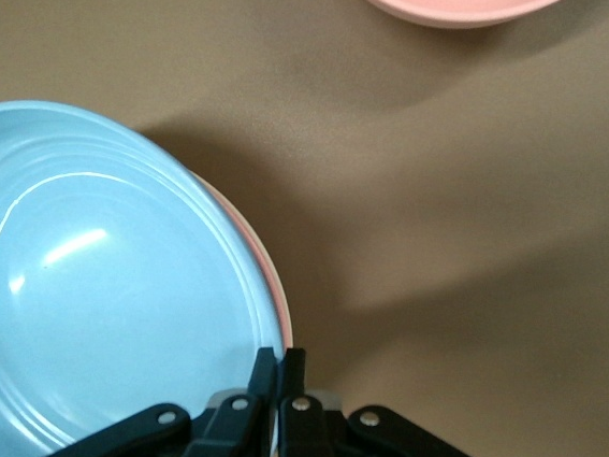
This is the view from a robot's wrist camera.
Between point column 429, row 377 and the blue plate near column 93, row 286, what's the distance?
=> 167 mm
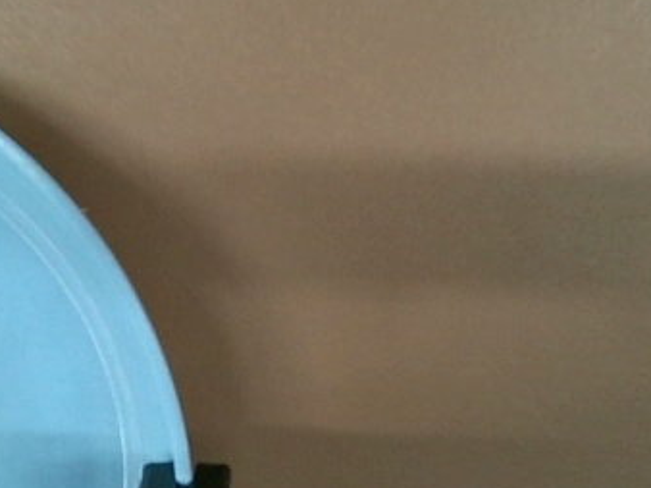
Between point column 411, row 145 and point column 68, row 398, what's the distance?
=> 96 mm
